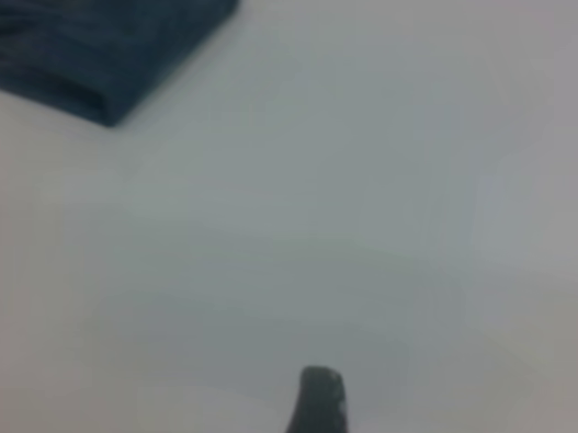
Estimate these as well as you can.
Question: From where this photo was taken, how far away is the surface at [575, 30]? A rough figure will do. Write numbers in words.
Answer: Fifty-seven centimetres.

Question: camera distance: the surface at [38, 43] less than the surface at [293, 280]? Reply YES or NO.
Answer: NO.

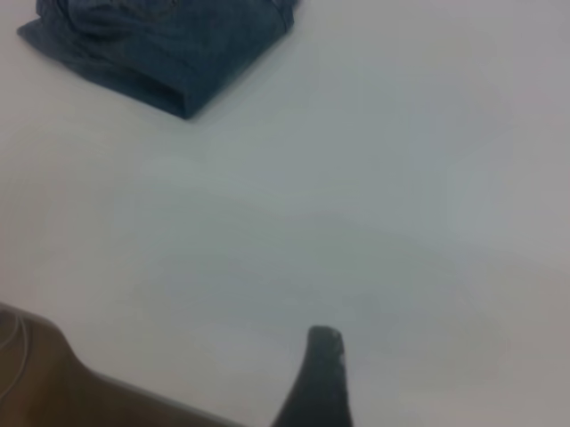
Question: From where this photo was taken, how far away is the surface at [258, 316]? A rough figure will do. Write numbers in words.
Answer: Forty-one centimetres.

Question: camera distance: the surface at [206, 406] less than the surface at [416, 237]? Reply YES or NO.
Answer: YES.

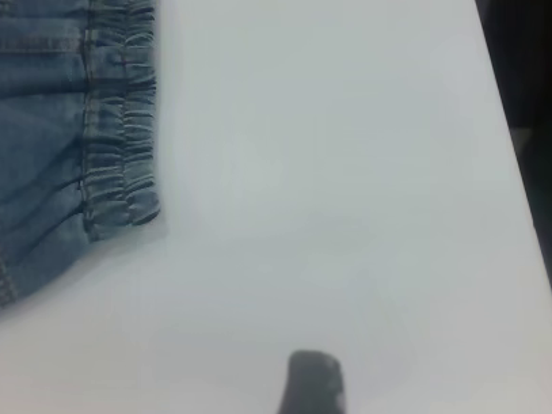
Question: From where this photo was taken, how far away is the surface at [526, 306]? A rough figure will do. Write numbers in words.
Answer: Forty-three centimetres.

